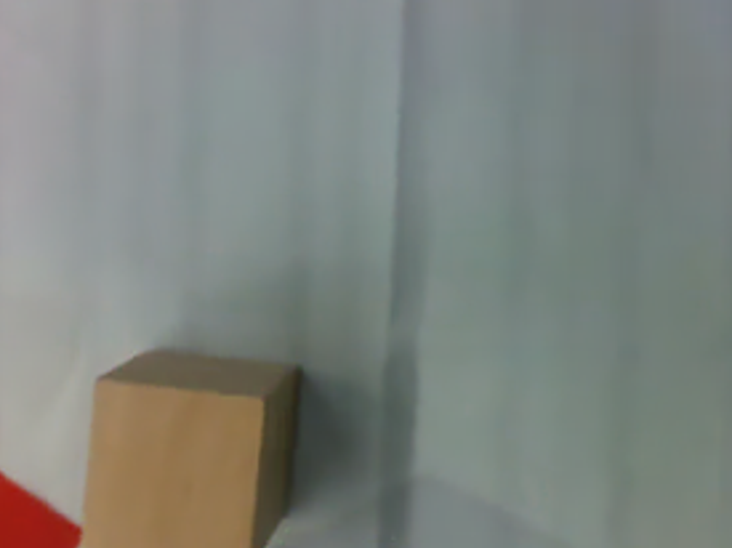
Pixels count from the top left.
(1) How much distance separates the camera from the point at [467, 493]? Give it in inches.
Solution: It's about 17.7 inches away.
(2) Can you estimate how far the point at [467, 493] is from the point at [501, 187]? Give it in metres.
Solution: Just about 0.115 metres.
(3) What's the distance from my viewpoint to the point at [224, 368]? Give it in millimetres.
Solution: It's about 431 millimetres away.
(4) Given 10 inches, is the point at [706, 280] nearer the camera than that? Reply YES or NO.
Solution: NO
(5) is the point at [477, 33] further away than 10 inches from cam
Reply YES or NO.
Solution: YES
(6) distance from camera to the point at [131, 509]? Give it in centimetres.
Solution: 39.8 centimetres, roughly.
